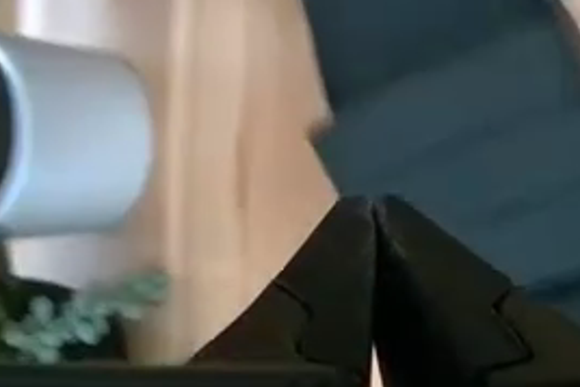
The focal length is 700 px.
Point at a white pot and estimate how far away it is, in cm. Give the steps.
Location: (59, 178)
Endpoints: (21, 234), (38, 42)
Size in pixels = sqrt((38 - 21)**2 + (234 - 42)**2) = 193 px
True size ~ 8.2 cm
Depth = focal length * true size / size in pixels = 700 * 8.2 / 193 = 29.7 cm
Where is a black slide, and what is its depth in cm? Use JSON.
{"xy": [483, 128], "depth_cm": 19.4}
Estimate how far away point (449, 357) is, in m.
0.061
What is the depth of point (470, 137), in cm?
19.6
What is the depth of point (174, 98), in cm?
33.0
